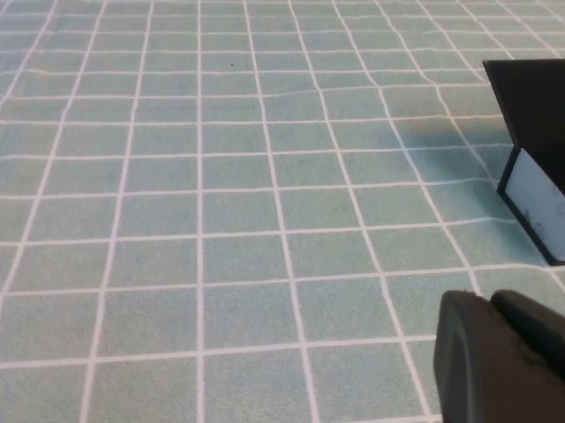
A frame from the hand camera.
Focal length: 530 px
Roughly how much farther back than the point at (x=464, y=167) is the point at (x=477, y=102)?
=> 68 millimeters
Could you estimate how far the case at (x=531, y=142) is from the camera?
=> 315 millimeters
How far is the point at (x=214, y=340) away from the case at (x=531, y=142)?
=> 215 millimeters
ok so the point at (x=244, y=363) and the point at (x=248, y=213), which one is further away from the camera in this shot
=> the point at (x=248, y=213)
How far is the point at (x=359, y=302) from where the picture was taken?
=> 273 millimeters
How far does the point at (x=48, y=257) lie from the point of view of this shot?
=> 290 millimeters
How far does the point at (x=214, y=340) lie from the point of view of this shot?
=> 254 millimeters
